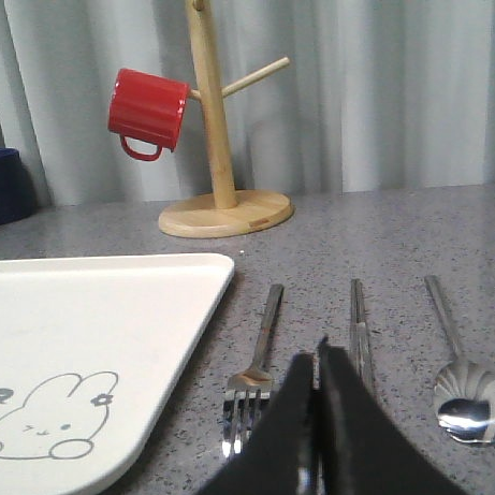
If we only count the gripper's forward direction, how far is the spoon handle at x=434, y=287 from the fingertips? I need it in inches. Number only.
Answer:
10.3
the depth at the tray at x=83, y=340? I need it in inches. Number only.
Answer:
13.9
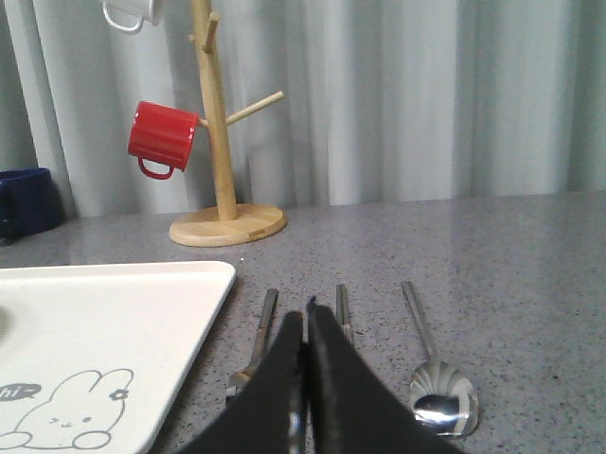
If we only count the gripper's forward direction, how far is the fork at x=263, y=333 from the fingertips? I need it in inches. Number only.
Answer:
7.6
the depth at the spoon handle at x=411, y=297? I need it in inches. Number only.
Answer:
15.1
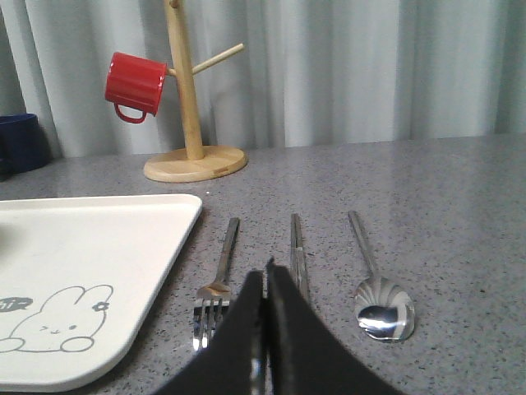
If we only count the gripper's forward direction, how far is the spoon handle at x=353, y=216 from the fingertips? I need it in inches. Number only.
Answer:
10.6
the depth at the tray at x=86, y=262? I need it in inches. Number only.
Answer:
13.8
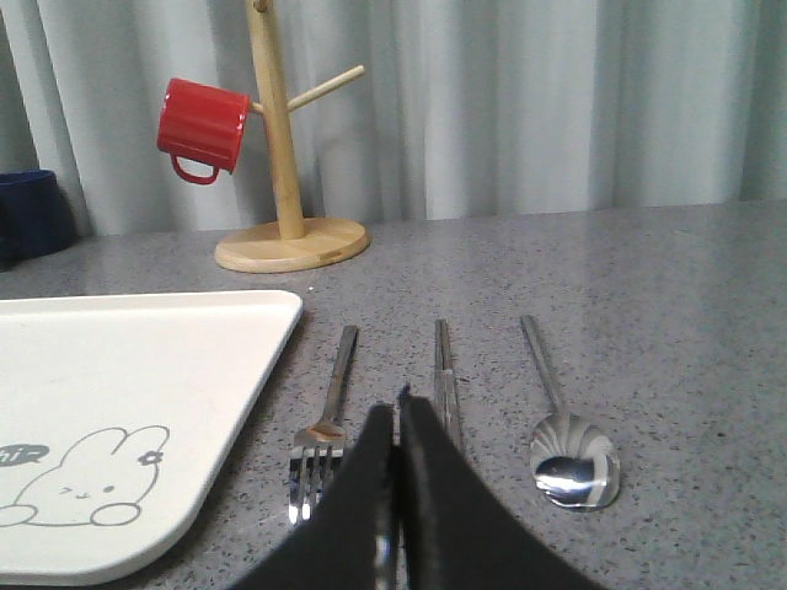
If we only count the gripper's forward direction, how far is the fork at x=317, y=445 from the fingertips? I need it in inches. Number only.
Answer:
4.9
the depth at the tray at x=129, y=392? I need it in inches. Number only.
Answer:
13.8
